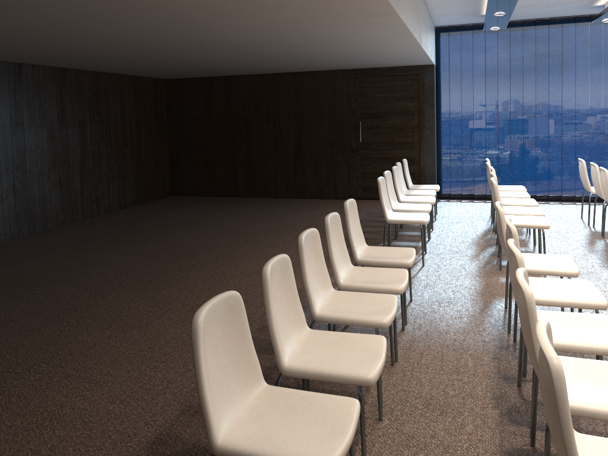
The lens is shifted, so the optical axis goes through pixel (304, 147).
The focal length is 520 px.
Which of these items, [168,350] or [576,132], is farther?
[576,132]

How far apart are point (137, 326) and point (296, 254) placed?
233cm

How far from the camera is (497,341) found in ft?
11.8

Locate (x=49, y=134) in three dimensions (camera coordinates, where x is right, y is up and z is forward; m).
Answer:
(-3.83, 0.20, 7.84)

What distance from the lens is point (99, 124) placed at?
8.90 meters

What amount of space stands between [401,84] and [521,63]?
6.79 ft

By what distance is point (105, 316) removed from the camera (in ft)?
14.0

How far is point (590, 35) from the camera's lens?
8.64 metres

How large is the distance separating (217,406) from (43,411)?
1.58m

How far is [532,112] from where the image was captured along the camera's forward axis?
9018 millimetres

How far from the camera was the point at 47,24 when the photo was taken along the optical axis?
458cm

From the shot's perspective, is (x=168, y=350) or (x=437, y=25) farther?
(x=437, y=25)

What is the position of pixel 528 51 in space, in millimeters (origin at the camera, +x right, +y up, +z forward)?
(3861, 1648, 8964)

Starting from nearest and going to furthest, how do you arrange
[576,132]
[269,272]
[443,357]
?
[269,272] < [443,357] < [576,132]

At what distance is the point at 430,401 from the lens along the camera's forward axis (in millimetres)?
2875

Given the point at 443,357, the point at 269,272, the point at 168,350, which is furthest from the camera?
the point at 168,350

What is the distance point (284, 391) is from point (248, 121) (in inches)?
333

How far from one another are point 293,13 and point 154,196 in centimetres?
701

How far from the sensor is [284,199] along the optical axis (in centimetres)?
1016

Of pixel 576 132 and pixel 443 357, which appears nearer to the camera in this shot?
pixel 443 357

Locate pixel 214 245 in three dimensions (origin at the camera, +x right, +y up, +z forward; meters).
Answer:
(-1.13, -1.24, 6.57)

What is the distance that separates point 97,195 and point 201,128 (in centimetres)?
262

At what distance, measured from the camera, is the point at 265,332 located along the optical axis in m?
3.85
